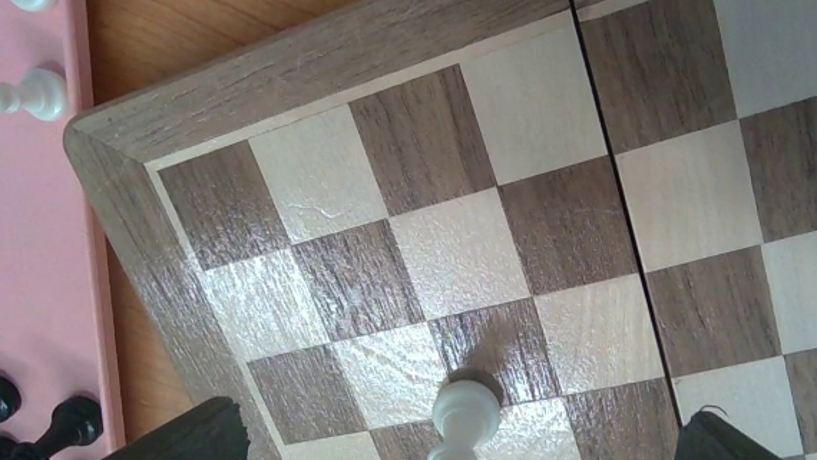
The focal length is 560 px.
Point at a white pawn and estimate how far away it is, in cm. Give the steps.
Position in the image: (39, 95)
Endpoints: (33, 69), (33, 115)
Apparent size = 115 − 69 = 46 px
Physical size ≈ 1.4 cm
Distance from the camera = focal length × physical size / apparent size = 560 × 1.4 / 46 = 17.0 cm
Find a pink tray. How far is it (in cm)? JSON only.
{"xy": [55, 310], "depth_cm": 20.3}
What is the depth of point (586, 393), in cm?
15.3
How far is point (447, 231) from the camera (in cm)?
14.5
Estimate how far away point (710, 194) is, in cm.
13.2
